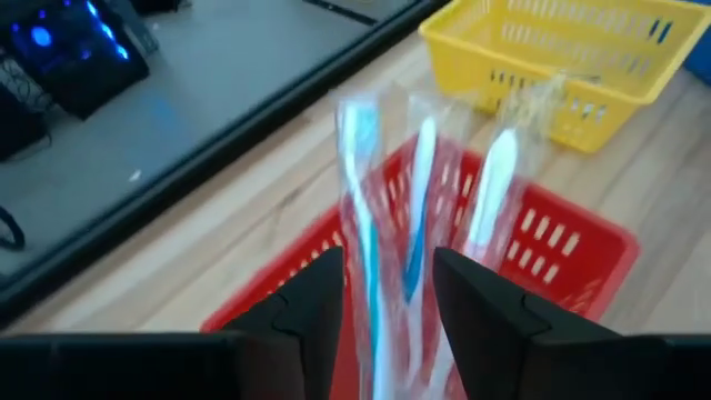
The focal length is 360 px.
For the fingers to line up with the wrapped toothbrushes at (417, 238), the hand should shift 1.7 centimeters to the right.
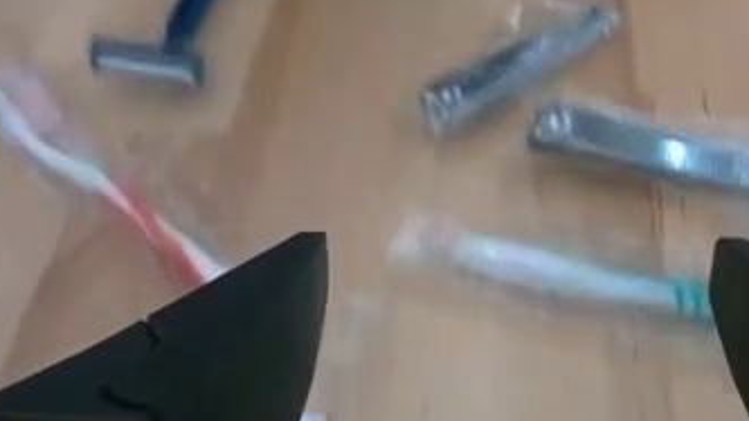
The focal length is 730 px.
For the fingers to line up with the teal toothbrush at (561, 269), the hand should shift 1.5 centimeters to the right.
